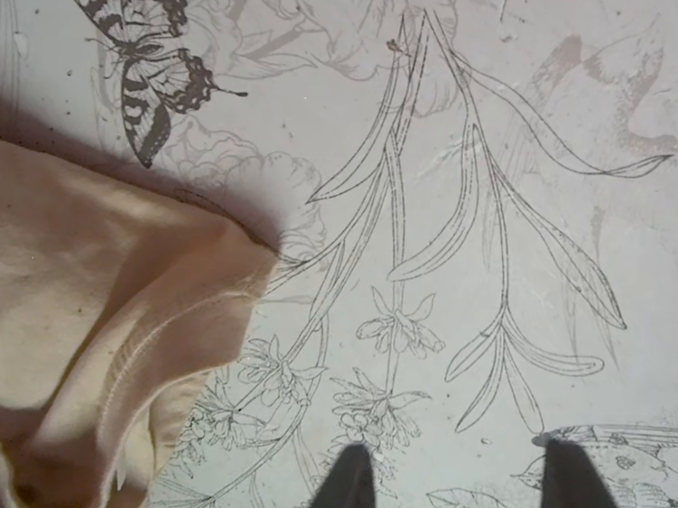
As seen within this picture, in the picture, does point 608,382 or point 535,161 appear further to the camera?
point 608,382

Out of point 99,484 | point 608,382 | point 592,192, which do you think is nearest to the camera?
point 592,192

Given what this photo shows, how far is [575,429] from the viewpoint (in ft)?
0.865

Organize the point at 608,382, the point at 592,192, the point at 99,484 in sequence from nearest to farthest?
1. the point at 592,192
2. the point at 608,382
3. the point at 99,484

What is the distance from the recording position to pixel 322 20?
0.207 m

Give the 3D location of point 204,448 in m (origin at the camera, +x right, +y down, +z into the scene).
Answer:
(-0.068, 0.096, 0.382)

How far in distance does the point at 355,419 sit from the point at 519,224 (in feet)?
0.458

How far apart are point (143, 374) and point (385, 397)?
0.104 metres

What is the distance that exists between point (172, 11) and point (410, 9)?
9.3 centimetres

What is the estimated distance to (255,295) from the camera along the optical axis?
254 millimetres

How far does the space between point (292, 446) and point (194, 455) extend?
0.223 ft

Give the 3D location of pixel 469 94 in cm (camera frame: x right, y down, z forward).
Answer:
(4.4, -5.1, 19.9)

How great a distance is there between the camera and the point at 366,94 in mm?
217

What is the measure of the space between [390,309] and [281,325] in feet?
0.191

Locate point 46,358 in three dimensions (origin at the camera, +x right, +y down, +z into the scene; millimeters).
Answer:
(-114, 36, 289)

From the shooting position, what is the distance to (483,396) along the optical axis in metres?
0.275

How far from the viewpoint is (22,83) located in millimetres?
284

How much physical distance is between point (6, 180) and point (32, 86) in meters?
0.039

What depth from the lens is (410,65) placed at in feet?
0.665

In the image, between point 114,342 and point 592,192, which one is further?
point 114,342

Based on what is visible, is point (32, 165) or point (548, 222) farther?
point (32, 165)

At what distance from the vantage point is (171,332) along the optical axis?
0.841 ft

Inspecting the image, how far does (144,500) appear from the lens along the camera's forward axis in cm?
33.2
